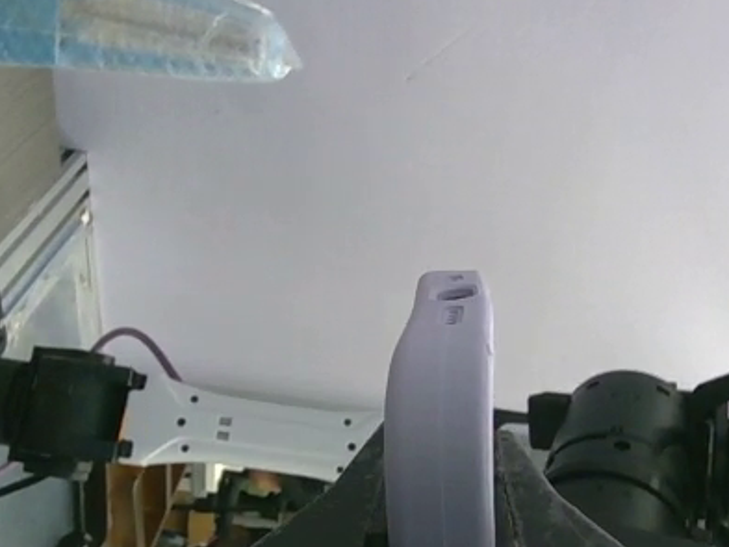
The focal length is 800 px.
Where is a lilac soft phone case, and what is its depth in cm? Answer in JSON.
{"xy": [440, 362], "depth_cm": 10.2}
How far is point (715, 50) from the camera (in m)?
0.74
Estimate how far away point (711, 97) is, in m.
0.76
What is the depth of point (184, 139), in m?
0.79
